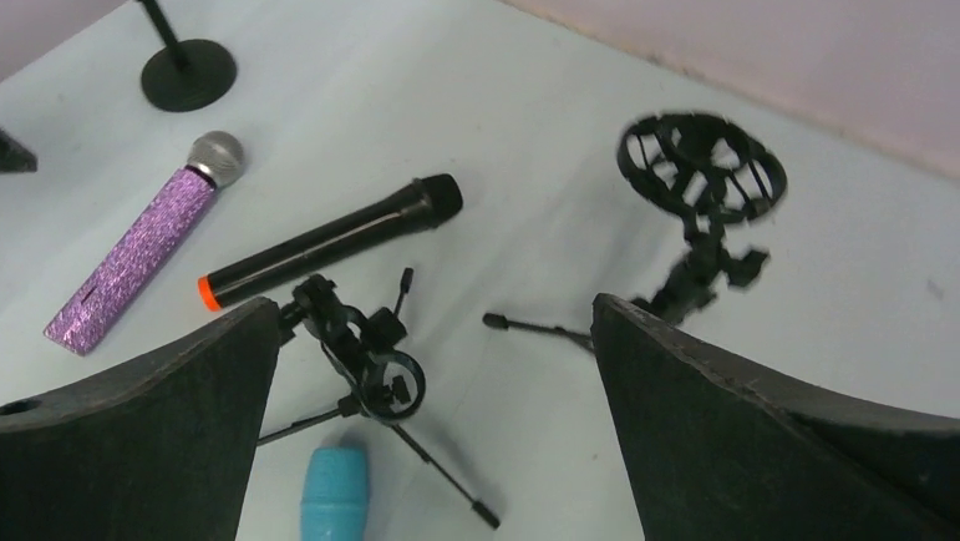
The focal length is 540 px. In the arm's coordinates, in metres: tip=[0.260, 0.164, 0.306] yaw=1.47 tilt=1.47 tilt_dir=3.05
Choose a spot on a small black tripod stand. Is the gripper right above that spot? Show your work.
Small black tripod stand: at (367, 360)
Going straight down, the gripper lands at: (455, 485)
Gap right in the picture ≈ -0.033 m
Gap up in the picture ≈ 0.017 m
Picture right, in the arm's axes = (cos(yaw), sin(yaw)) = (cos(1.47), sin(1.47)) = (0.101, 0.995)
Picture up, in the arm's axes = (-sin(yaw), cos(yaw)) = (-0.995, 0.101)
Move = gap right × picture right + gap up × picture up = -0.033 × (0.101, 0.995) + 0.017 × (-0.995, 0.101) = (-0.020, -0.031) m
Goal = tip + move = (0.260, 0.164) + (-0.020, -0.031) = (0.240, 0.133) m
Distance to move = √((-0.020)² + (-0.031)²) = 0.037 m
Lined up (within 0.02 m)? 0.037 ≥ 0.02, so no
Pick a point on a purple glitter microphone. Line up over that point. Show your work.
Purple glitter microphone: at (81, 323)
Going straight down, the gripper lands at: (455, 485)
Gap right in the picture ≈ -0.305 m
Gap up in the picture ≈ 0.117 m
Picture right, in the arm's axes = (cos(yaw), sin(yaw)) = (cos(1.47), sin(1.47)) = (0.101, 0.995)
Picture up, in the arm's axes = (-sin(yaw), cos(yaw)) = (-0.995, 0.101)
Move = gap right × picture right + gap up × picture up = -0.305 × (0.101, 0.995) + 0.117 × (-0.995, 0.101) = (-0.147, -0.292) m
Goal = tip + move = (0.260, 0.164) + (-0.147, -0.292) = (0.113, -0.128) m
Distance to move = √((-0.147)² + (-0.292)²) = 0.327 m
Lined up already (within 0.02 m)? 0.327 ≥ 0.02, so no
